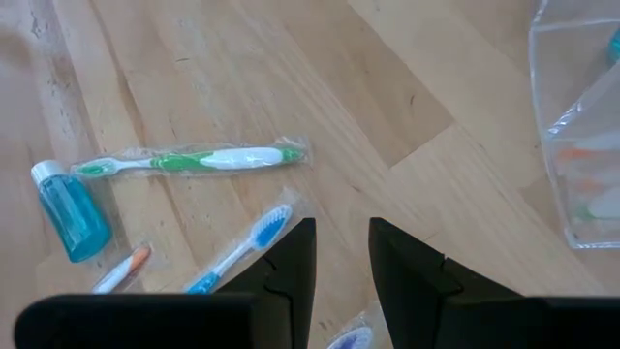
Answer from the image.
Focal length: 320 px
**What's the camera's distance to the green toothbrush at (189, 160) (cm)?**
22.8 centimeters

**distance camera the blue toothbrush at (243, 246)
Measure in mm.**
203 millimeters

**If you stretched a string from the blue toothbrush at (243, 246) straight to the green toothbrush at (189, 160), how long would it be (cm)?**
7.7 centimeters

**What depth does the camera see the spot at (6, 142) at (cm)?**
31.0 centimeters

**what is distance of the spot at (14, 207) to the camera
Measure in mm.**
284 millimeters

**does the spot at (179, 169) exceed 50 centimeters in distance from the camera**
nope

